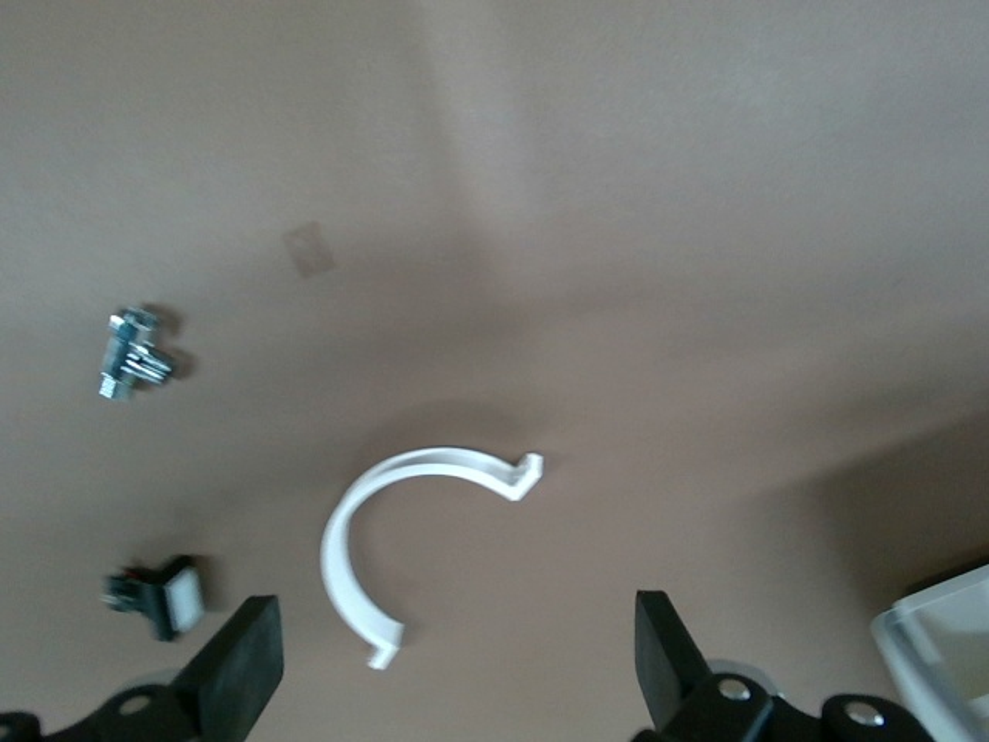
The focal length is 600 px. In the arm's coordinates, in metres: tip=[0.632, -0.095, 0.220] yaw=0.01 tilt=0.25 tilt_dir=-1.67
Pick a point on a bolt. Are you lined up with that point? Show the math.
Bolt: pixel (130, 351)
Where the gripper would land: (491, 358)
Error right in the picture: about -0.222 m
Error up in the picture: about 0.011 m
Picture right, in the arm's axes = (cos(yaw), sin(yaw)) = (cos(0.01), sin(0.01)) = (1.000, 0.010)
Picture up, in the arm's axes = (-sin(yaw), cos(yaw)) = (-0.010, 1.000)
Move = error right * picture right + error up * picture up = -0.222 * (1.000, 0.010) + 0.011 * (-0.010, 1.000) = (-0.222, 0.009) m
New position = tip + move = (0.632, -0.095) + (-0.222, 0.009) = (0.410, -0.086) m
Length of the move = sqrt((-0.222)^2 + 0.009^2) = 0.222 m
Lined up (within 0.02 m)? 0.222 >= 0.02, so no
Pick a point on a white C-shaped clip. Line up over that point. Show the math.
White C-shaped clip: pixel (339, 555)
Where the gripper would land: (491, 358)
Error right in the picture: about -0.110 m
Error up in the picture: about -0.141 m
Picture right, in the arm's axes = (cos(yaw), sin(yaw)) = (cos(0.01), sin(0.01)) = (1.000, 0.010)
Picture up, in the arm's axes = (-sin(yaw), cos(yaw)) = (-0.010, 1.000)
Move = error right * picture right + error up * picture up = -0.110 * (1.000, 0.010) + (-0.141) * (-0.010, 1.000) = (-0.109, -0.142) m
New position = tip + move = (0.632, -0.095) + (-0.109, -0.142) = (0.523, -0.237) m
Length of the move = sqrt((-0.109)^2 + (-0.142)^2) = 0.179 m
Lined up already (within 0.02 m)? 0.179 >= 0.02, so no
